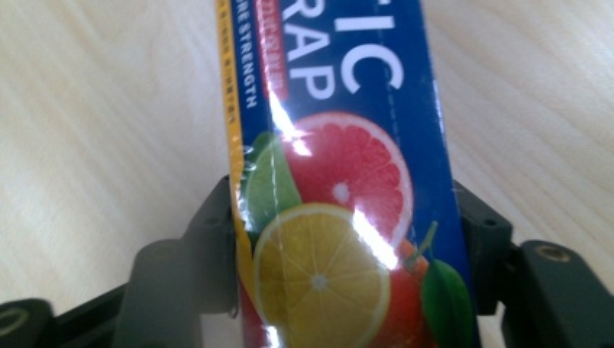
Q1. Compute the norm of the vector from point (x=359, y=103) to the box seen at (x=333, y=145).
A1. 1.2 centimeters

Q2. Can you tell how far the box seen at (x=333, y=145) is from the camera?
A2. 7.2 centimeters

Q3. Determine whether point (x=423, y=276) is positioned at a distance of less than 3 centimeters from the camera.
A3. no

